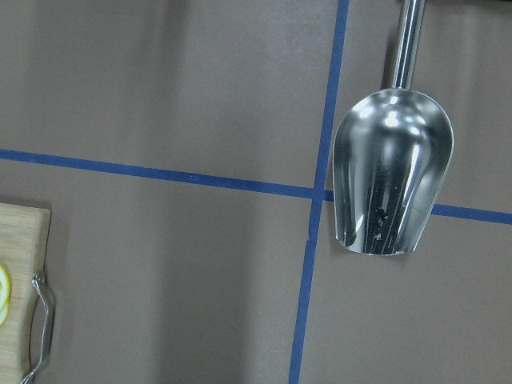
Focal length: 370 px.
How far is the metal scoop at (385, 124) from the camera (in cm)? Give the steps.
Real span ≈ 9.1 cm
Edges: (349, 110), (452, 151)
Span in the image = sqrt((452 - 349)^2 + (151 - 110)^2) = 111 px
Distance = focal length * real span / span in the image = 370 * 9.1 / 111 = 30.3 cm
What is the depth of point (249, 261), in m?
0.36
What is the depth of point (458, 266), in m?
0.34
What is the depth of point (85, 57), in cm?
37.3
